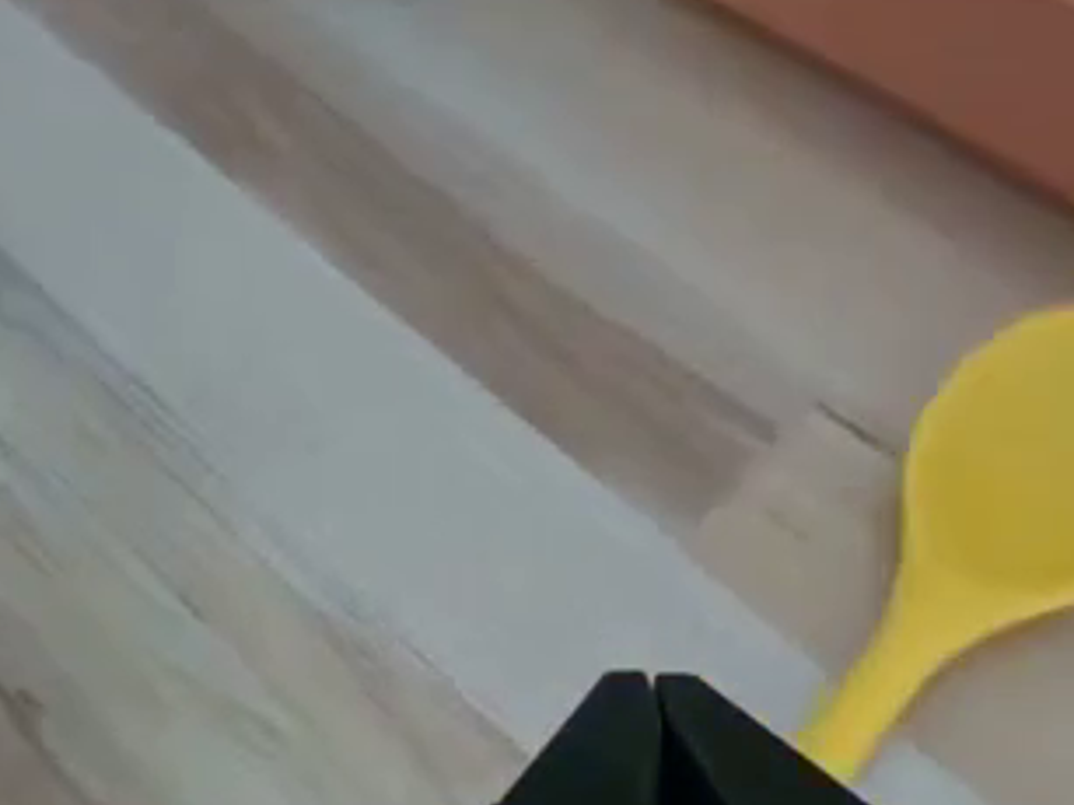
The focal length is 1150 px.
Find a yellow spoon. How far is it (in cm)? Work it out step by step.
Pixel: (1061, 435)
Endpoints: (913, 434), (1040, 614)
Span in pixels = sqrt((1040 - 913)**2 + (614 - 434)**2) = 220 px
Physical span ~ 3.6 cm
Distance from the camera = focal length * physical span / span in pixels = 1150 * 3.6 / 220 = 18.8 cm
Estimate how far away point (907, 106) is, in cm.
23.0
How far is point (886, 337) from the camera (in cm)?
21.4
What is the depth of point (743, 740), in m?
0.088
